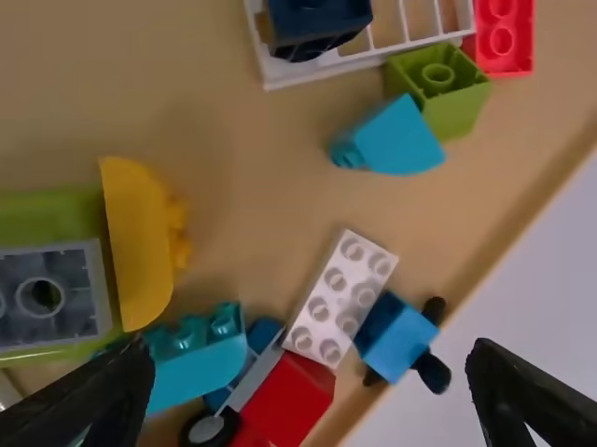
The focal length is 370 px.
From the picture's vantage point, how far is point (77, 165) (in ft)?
0.50

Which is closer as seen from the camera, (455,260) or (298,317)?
(298,317)

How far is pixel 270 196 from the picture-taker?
16.8cm

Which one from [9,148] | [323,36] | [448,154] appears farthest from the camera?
[448,154]

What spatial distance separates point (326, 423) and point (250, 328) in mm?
69

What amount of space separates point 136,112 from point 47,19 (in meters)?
0.05

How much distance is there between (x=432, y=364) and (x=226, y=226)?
0.368ft

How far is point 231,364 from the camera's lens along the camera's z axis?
0.472 feet

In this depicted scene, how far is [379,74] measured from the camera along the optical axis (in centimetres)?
16.9

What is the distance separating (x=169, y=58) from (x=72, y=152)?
0.185 ft

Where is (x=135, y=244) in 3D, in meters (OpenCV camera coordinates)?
(-0.061, 0.006, 0.129)

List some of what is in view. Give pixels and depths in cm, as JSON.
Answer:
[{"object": "white block", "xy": [340, 298], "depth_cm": 17.3}, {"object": "curved yellow block", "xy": [141, 241], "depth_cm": 12.9}]

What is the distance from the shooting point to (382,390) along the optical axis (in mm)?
192

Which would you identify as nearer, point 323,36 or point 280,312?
point 323,36

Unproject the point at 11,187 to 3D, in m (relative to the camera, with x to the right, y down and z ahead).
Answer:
(-0.121, -0.016, 0.148)

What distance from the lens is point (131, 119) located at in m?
0.15

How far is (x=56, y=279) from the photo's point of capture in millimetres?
112

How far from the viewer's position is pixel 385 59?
0.16 metres
